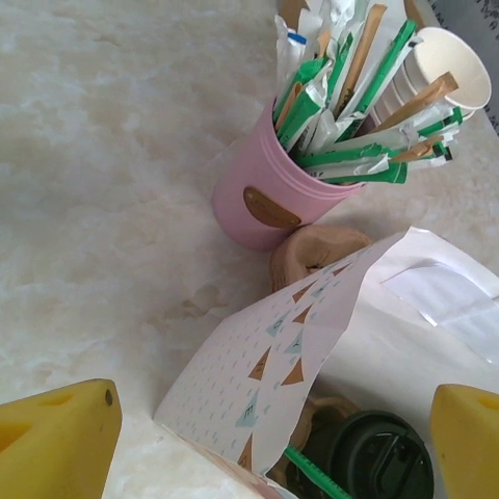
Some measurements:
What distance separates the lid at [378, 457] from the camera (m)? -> 0.286m
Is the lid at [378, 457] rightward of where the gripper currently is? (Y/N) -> Y
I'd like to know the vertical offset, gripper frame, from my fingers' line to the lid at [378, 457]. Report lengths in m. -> 0.183m down
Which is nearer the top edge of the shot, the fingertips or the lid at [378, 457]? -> the fingertips
